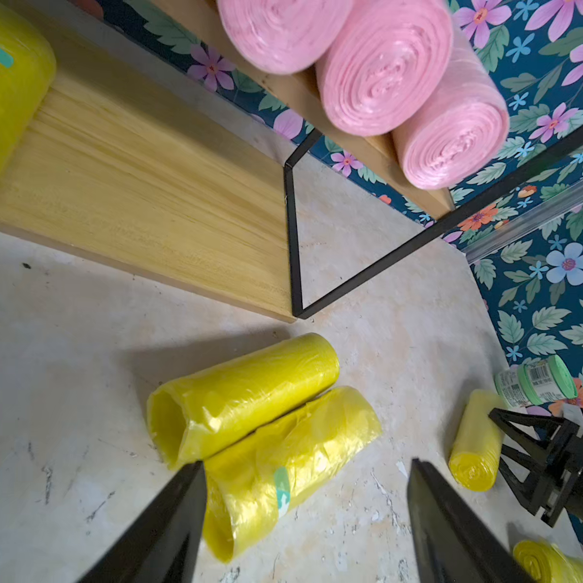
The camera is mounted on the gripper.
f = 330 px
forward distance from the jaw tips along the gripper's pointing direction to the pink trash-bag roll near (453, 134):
11cm
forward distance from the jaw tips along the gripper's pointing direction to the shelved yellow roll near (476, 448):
21cm
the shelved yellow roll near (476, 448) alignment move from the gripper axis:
Right by 20cm / down by 24cm
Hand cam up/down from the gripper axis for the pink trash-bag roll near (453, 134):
Up
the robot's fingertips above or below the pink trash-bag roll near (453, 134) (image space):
Below
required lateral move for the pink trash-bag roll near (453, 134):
Right
